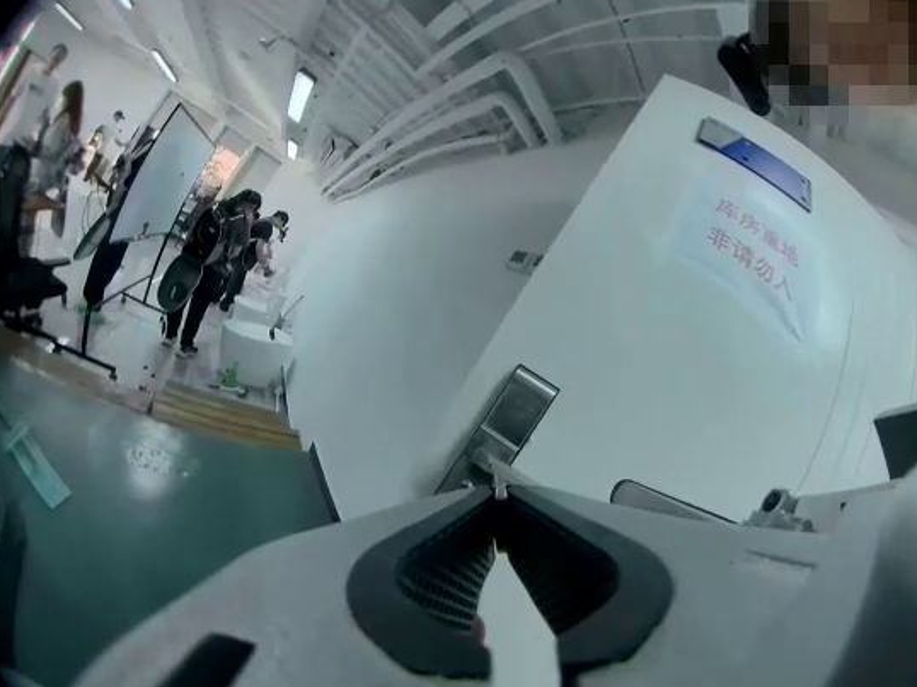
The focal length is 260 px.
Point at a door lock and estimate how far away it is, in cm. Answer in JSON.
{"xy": [515, 425], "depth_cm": 35.5}
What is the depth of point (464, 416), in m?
0.381
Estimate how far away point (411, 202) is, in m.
1.651
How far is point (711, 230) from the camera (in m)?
0.318
